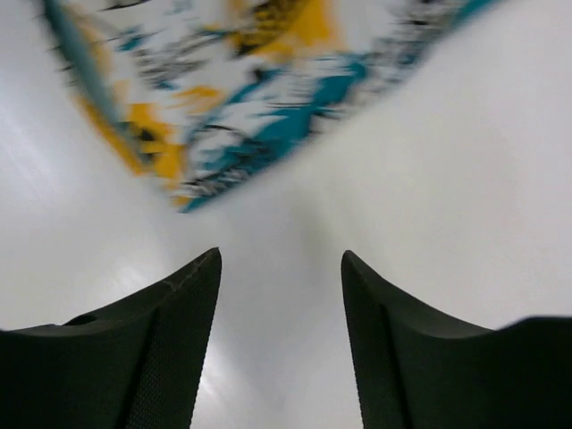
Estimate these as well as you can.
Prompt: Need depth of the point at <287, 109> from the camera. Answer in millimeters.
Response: 202mm

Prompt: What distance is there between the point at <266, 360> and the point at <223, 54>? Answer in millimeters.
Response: 214mm

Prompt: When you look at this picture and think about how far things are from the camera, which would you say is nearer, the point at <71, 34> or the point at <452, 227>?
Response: the point at <71, 34>

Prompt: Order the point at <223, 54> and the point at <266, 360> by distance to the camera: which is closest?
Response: the point at <223, 54>

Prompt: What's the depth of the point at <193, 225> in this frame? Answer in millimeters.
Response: 228mm

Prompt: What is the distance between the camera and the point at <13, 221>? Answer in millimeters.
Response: 205mm

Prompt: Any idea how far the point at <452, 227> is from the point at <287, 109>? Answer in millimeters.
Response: 160mm

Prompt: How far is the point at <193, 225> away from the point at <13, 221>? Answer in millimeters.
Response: 103mm

